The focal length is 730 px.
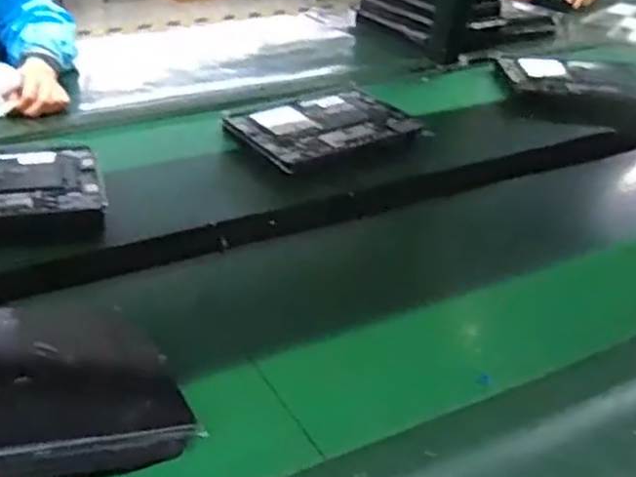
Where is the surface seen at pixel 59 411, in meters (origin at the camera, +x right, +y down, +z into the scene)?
(-0.194, 0.129, 0.521)

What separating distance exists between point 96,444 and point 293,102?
0.706 meters

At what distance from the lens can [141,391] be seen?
0.582 m

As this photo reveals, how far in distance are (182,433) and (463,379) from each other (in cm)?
27.2

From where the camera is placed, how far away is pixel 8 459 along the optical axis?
479mm

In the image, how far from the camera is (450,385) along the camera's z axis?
0.683m

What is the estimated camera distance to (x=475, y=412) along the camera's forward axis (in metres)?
0.659

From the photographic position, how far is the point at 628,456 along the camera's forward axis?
25.58 inches

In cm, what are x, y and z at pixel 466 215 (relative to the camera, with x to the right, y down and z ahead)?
(21.2, -3.4, 112.3)

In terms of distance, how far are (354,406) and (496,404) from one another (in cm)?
12.7

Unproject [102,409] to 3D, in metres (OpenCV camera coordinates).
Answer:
(-0.168, 0.132, 0.545)

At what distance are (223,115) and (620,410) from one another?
63.8 cm

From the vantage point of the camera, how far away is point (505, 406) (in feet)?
2.202

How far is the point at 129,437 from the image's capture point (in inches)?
21.03

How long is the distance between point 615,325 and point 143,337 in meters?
0.491

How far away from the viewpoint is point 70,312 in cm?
62.5

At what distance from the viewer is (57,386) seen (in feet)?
1.786
